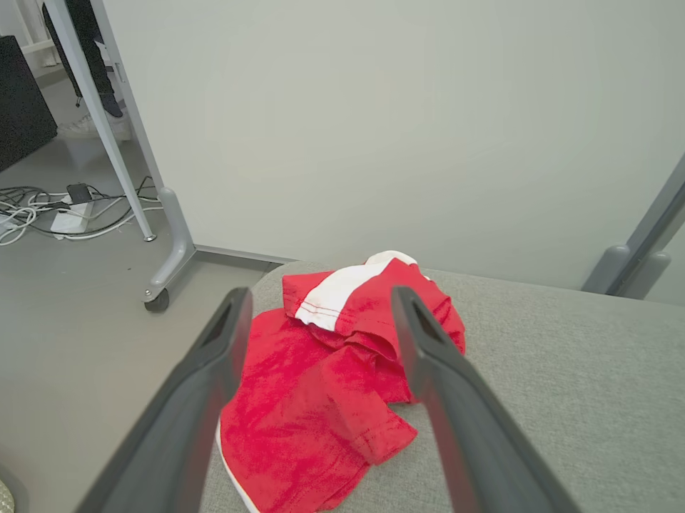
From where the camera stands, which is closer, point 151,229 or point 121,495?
point 121,495

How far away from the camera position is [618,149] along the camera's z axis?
1.808ft

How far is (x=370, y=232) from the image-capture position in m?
0.76

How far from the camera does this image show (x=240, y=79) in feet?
2.00

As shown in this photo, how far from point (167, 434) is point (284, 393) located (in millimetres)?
216

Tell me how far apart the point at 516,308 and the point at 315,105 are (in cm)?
46.3

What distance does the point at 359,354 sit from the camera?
0.810 ft

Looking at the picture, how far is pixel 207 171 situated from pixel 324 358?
0.62 m

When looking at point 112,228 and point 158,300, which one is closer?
point 158,300

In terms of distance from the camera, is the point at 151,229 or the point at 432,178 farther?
the point at 151,229

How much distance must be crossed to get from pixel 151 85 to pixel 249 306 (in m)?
0.73

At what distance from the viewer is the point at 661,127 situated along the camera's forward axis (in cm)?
52.0

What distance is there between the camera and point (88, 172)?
145.4 cm

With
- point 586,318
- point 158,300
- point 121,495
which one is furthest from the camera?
point 158,300

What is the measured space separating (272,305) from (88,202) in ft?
4.04

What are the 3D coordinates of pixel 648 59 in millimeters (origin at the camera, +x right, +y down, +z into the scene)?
(415, -268, 475)

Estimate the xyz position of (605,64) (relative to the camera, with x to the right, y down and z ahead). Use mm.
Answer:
(365, -267, 491)

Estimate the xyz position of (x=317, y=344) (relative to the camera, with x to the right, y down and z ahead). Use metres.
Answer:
(-0.020, 0.072, 0.280)

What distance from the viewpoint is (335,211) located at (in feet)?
2.44

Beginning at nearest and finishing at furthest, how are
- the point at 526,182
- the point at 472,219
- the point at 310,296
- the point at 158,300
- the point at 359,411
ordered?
the point at 359,411
the point at 310,296
the point at 526,182
the point at 472,219
the point at 158,300

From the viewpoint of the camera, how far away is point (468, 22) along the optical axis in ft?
1.63

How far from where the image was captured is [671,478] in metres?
0.23

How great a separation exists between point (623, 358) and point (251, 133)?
0.65 m
